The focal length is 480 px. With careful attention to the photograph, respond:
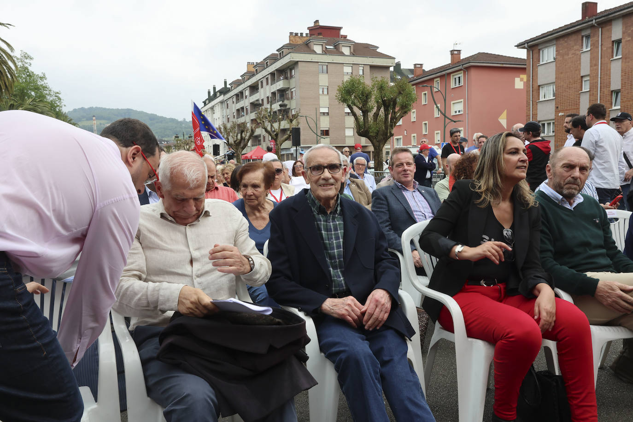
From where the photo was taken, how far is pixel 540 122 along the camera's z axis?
35.9 m

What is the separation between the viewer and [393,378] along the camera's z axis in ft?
7.98

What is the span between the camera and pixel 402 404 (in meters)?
2.34

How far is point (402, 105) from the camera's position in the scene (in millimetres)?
36062

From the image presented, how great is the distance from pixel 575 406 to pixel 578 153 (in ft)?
6.08

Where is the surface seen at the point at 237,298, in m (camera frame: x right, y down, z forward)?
(-0.48, 0.54, 2.94)

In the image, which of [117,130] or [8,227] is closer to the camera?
[8,227]

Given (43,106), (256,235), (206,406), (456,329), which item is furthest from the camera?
(43,106)

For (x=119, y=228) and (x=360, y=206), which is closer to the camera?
(x=119, y=228)

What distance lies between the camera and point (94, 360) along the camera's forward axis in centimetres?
252

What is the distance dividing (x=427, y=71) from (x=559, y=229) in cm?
5154

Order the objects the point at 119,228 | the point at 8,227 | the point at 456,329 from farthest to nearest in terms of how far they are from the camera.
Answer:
the point at 456,329 → the point at 119,228 → the point at 8,227

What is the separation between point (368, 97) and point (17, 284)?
122ft

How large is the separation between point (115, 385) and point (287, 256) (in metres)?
1.18

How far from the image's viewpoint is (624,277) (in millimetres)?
3139

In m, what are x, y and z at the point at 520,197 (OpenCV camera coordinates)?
(1.40, -0.09, 3.29)

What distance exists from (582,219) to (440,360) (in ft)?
4.88

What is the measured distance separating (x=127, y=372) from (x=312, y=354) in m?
0.91

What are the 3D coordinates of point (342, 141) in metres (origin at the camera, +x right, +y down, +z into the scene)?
(3.33, -8.71, 60.03)

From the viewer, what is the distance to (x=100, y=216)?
1514mm

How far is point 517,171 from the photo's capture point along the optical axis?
3.22 metres

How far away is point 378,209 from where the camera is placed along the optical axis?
4727mm
